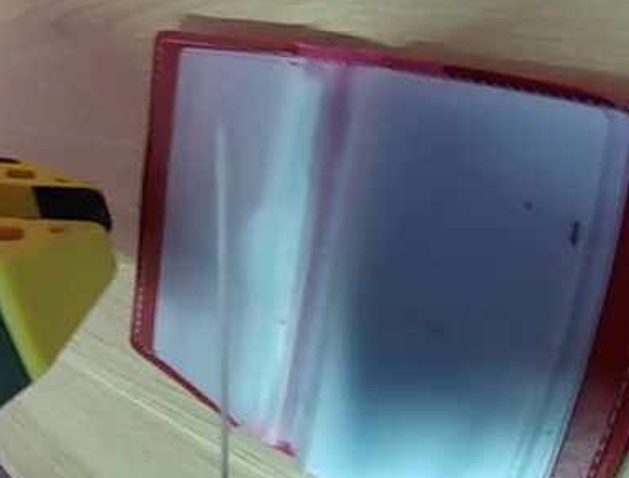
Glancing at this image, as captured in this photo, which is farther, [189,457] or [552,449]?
[189,457]

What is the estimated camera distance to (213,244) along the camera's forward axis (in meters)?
0.19

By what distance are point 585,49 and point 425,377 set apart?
7.3cm

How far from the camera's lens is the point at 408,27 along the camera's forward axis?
148 mm

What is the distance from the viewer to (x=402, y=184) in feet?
0.47

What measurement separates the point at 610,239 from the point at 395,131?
52mm

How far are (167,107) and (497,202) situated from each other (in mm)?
111

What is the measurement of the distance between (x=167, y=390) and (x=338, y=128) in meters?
0.12

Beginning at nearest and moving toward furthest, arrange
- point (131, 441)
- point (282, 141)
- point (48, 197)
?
point (282, 141) → point (48, 197) → point (131, 441)

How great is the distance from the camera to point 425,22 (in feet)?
0.48

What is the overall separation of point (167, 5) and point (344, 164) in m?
0.10

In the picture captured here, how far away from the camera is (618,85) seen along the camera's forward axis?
0.381ft

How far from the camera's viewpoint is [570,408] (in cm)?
11.9

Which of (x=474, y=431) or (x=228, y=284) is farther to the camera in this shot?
(x=228, y=284)

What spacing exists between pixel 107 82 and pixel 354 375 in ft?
0.49

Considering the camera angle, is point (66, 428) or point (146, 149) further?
point (66, 428)

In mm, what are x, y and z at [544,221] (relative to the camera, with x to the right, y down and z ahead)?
(42, -3, 121)

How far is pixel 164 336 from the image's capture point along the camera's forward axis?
8.18 inches

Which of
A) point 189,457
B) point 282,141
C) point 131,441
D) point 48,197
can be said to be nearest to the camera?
point 282,141

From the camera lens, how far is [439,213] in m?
0.14

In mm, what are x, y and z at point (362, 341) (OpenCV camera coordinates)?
(11, 23, 153)

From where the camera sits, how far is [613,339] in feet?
0.37

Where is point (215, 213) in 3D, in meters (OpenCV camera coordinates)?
(-0.027, -0.007, 0.187)
